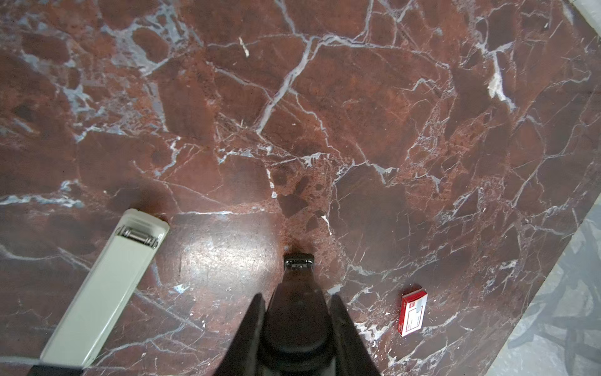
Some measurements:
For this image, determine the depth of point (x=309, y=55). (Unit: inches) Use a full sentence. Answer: Point (x=309, y=55) lies at roughly 6.7 in from the camera.
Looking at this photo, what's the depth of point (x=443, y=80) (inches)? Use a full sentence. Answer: Along the camera's viewing axis, point (x=443, y=80) is 8.6 in out.
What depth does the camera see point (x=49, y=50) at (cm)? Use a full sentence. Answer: From the lens, point (x=49, y=50) is about 12.4 cm away.
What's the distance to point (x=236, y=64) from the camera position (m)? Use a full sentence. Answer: Point (x=236, y=64) lies at roughly 0.156 m from the camera.
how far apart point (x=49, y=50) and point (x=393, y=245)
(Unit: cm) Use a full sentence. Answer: The straight-line distance between point (x=49, y=50) and point (x=393, y=245) is 34.3 cm.
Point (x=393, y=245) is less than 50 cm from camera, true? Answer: yes
